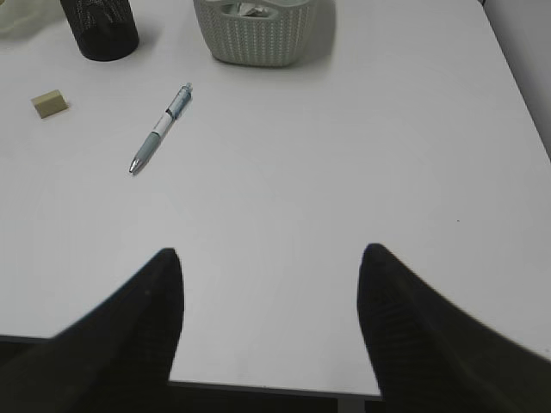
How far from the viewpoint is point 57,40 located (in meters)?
0.570

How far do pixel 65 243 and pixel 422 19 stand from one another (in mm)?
541

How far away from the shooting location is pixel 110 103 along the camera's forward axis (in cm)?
49.6

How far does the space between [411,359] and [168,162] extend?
1.280 feet

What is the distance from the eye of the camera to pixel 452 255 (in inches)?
14.85

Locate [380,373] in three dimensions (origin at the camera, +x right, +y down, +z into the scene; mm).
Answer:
(25, 45, 105)

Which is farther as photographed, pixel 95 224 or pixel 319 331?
pixel 95 224

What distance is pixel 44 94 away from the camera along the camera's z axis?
476 mm

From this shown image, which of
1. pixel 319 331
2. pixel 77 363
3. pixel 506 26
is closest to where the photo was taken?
pixel 77 363

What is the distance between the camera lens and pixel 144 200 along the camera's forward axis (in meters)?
0.412

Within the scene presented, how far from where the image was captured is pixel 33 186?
42.1 centimetres

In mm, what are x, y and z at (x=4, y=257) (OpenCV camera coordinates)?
(-239, 59, 373)

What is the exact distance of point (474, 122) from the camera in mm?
480

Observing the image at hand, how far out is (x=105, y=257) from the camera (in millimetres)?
373

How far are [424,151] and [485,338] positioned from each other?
40.2 cm

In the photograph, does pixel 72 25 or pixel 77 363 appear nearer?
pixel 77 363

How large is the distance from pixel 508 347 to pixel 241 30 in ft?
1.566

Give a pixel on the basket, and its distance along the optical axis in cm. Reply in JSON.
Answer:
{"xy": [263, 35], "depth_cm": 49.3}

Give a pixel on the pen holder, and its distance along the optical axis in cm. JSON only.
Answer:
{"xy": [100, 28], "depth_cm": 51.4}
